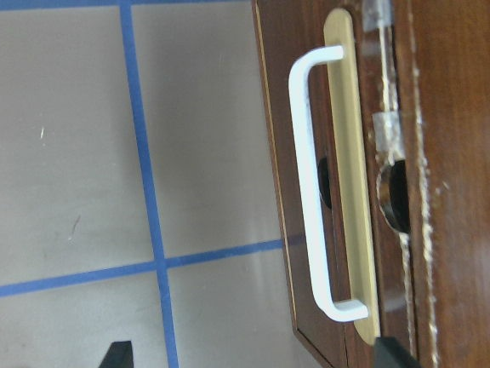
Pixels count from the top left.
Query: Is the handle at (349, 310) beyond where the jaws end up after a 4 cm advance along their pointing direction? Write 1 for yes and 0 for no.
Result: 1
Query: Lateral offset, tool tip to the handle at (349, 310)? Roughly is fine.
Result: Right 7 cm
